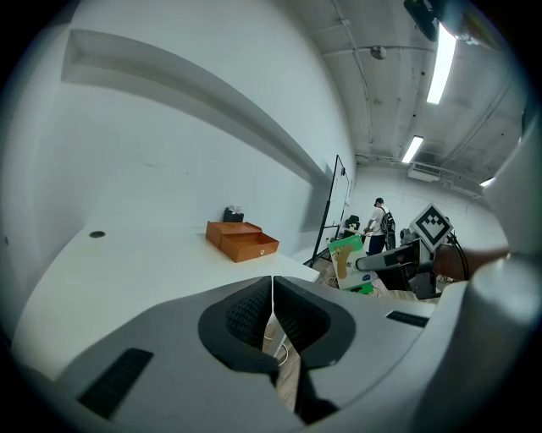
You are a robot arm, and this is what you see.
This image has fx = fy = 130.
Input: Are the camera and the spot at 247,167 more than 200 centimeters apart?
Output: No
Input: Locate the open box and estimate the distance from the camera (centimeters).
Output: 240,240, 74.4 centimeters
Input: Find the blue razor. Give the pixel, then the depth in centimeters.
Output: This photo doesn't show any blue razor.
